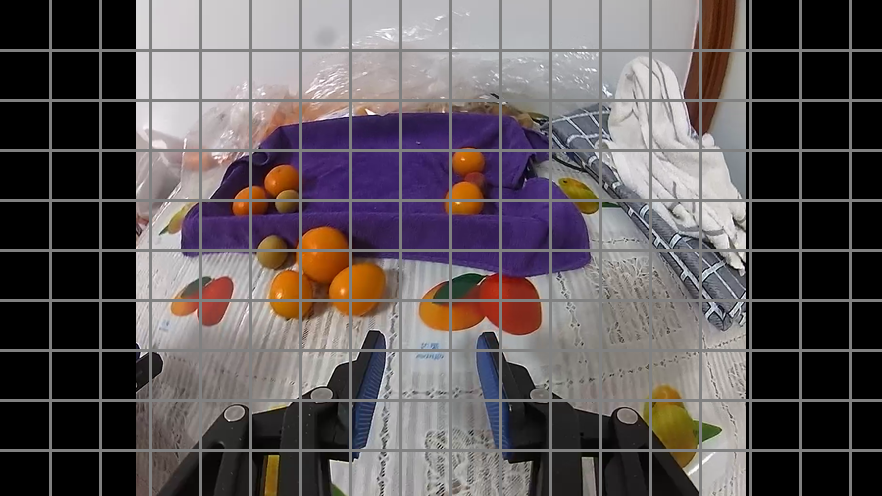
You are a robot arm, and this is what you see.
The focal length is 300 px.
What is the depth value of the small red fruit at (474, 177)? 26.1 centimeters
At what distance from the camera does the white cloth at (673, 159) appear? 21.9 centimeters
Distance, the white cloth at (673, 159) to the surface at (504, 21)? 31.0 centimeters
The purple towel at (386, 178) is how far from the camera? 29.8 centimeters
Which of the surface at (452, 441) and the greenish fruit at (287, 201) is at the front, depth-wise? The surface at (452, 441)
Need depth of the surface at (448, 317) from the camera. 19.1 centimeters
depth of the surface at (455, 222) 20.3 centimeters
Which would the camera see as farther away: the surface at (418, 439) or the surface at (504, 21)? The surface at (504, 21)
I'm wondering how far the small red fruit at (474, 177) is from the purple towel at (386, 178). 9.4 centimeters
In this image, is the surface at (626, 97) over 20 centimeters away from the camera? Yes
